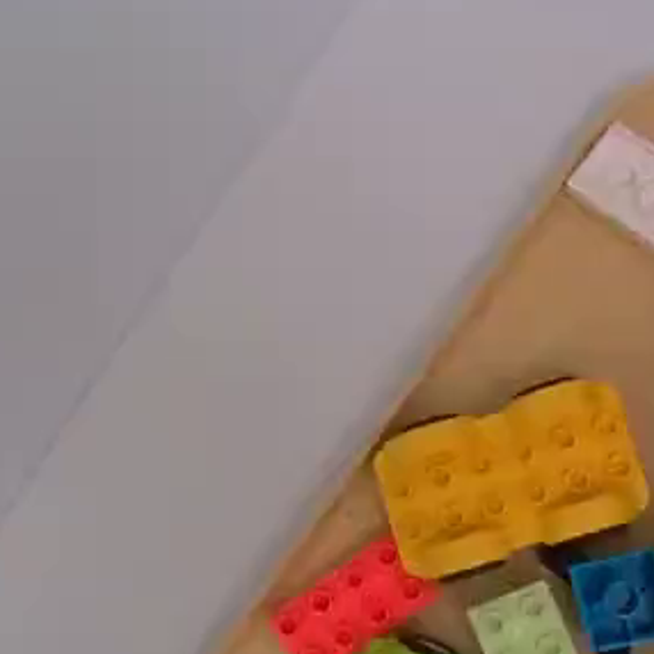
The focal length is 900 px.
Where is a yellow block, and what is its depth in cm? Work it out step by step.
Location: (476, 490)
Edge pixels: (390, 515), (632, 440)
Size in pixels = √((632 − 390)² + (515 − 440)²) = 253 px
Physical size ≈ 9.6 cm
Distance = focal length × physical size / size in pixels = 900 × 9.6 / 253 = 34.2 cm
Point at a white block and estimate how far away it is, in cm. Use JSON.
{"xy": [629, 181], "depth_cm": 36.4}
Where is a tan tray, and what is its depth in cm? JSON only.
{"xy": [577, 300], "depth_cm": 36.9}
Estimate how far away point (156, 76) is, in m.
0.417
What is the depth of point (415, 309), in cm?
38.5
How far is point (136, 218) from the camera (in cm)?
41.2
